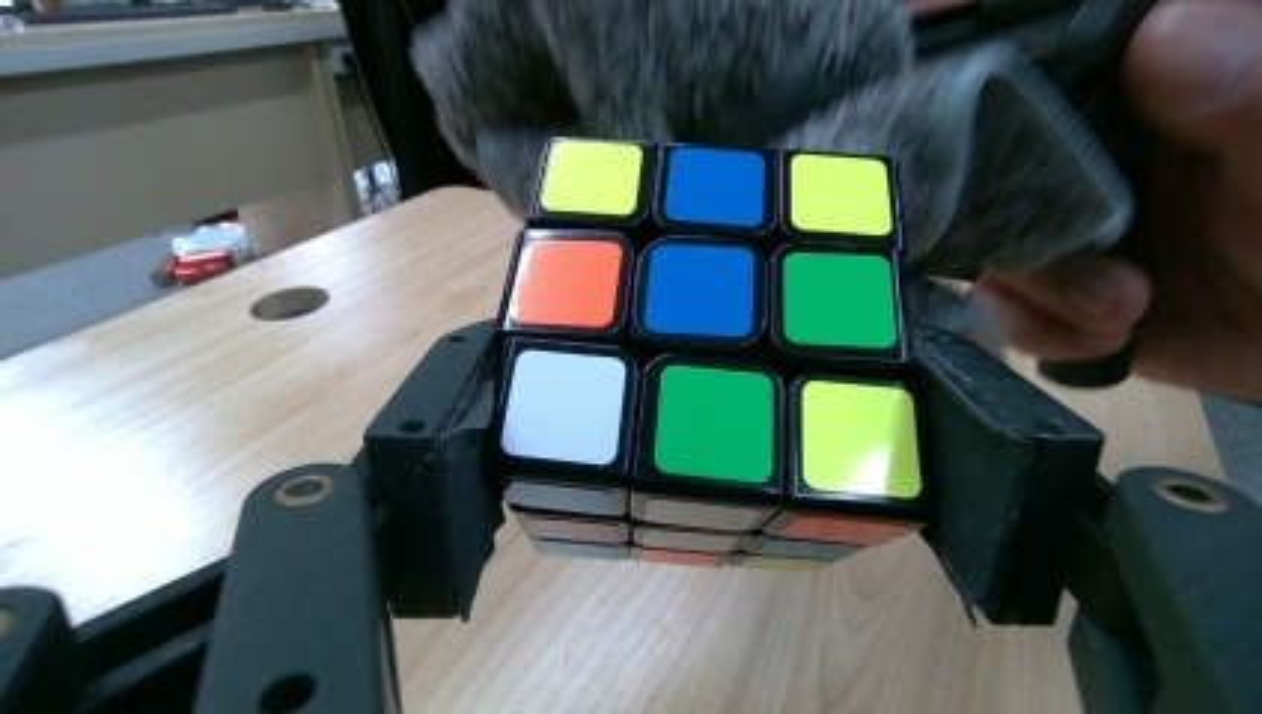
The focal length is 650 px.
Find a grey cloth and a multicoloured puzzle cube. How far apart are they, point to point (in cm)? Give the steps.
Grey cloth: at (537, 66), depth ≈ 12.7 cm
Multicoloured puzzle cube: at (706, 429), depth ≈ 8.2 cm
Difference in the image plane ≈ 7.2 cm
Depth difference = 12.7 - 8.2 = 4.5 cm
Total distance = √(difference in the image plane² + depth difference²) = √(7.2² + 4.5²) = 8.5 cm
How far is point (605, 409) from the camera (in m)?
0.084
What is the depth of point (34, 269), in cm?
125.7
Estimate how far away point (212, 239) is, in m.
2.019
